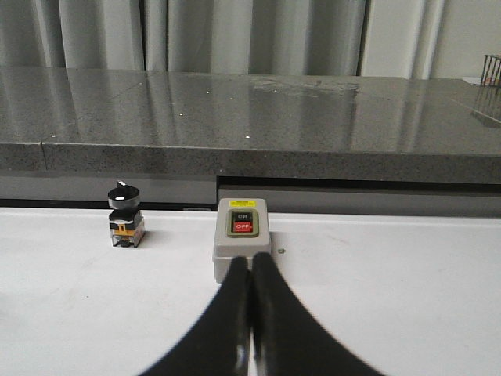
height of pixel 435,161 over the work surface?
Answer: Around 82 mm
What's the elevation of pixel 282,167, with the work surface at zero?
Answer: Around 72 mm
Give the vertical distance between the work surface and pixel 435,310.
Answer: Around 0 mm
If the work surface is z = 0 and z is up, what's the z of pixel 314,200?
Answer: Around 20 mm
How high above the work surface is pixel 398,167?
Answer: Around 74 mm
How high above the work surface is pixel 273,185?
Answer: Around 41 mm
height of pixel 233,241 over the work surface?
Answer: Around 45 mm
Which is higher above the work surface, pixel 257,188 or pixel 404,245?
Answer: Pixel 257,188
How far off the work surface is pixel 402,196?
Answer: Around 29 mm
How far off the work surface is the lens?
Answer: Around 249 mm
